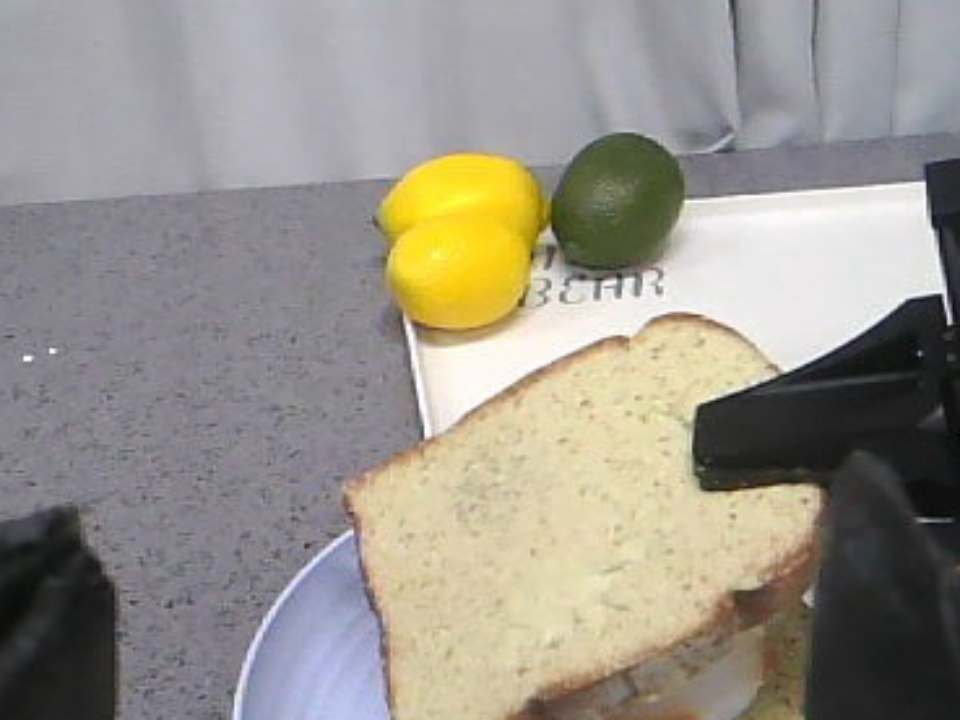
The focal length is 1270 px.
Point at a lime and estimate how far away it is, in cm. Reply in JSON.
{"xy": [620, 198], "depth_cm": 65.5}
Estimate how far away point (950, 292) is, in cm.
30.3
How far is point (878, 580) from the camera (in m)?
0.102
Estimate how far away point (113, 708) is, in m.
0.115
